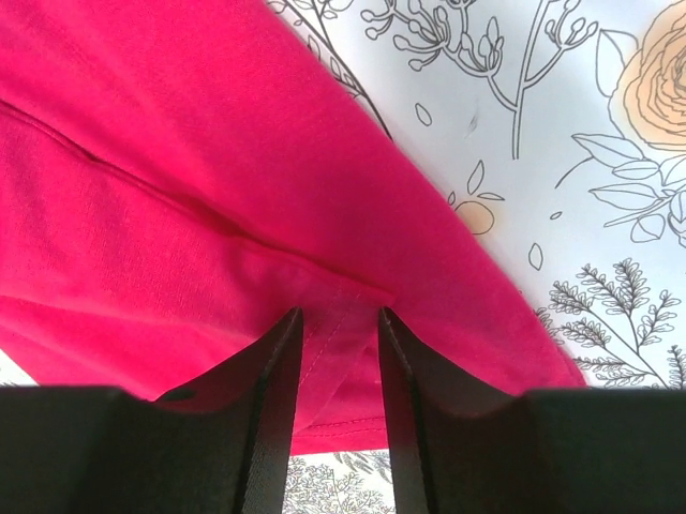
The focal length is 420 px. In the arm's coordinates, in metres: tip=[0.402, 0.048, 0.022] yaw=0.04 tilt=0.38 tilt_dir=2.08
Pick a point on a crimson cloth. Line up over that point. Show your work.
Crimson cloth: pixel (198, 187)
Going straight down, the gripper lands at: (340, 313)
Error right in the picture ≈ -0.047 m
Error up in the picture ≈ 0.043 m
Picture right, in the arm's axes = (cos(yaw), sin(yaw)) = (cos(0.04), sin(0.04)) = (0.999, 0.040)
Picture up, in the arm's axes = (-sin(yaw), cos(yaw)) = (-0.040, 0.999)
Move = error right · picture right + error up · picture up = -0.047 · (0.999, 0.040) + 0.043 · (-0.040, 0.999) = (-0.049, 0.041) m
Target = tip + move = (0.402, 0.048) + (-0.049, 0.041) = (0.353, 0.089) m
Length of the move = √((-0.049)² + 0.041²) = 0.064 m
Already lined up (within 0.02 m)? 0.064 ≥ 0.02, so no
